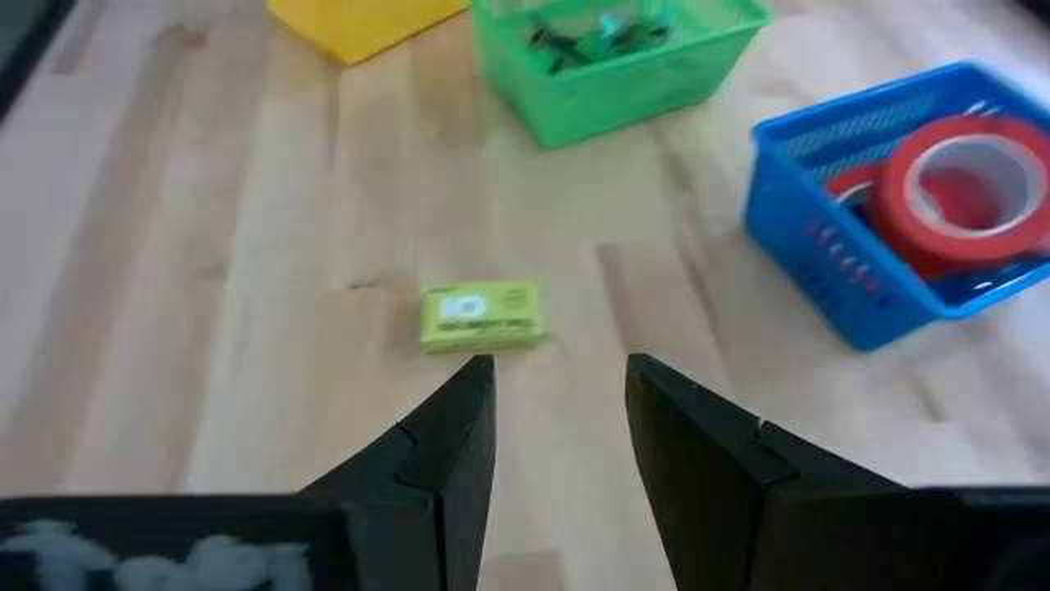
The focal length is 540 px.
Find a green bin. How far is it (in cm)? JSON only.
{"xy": [575, 104], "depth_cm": 28.8}
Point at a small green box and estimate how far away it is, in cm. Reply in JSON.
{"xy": [483, 317], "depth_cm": 23.0}
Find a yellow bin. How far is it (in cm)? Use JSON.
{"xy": [355, 27], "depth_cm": 32.9}
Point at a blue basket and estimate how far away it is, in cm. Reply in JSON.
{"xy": [876, 302], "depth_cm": 21.7}
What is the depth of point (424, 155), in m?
0.305
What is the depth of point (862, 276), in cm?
21.8
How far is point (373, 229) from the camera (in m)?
0.273
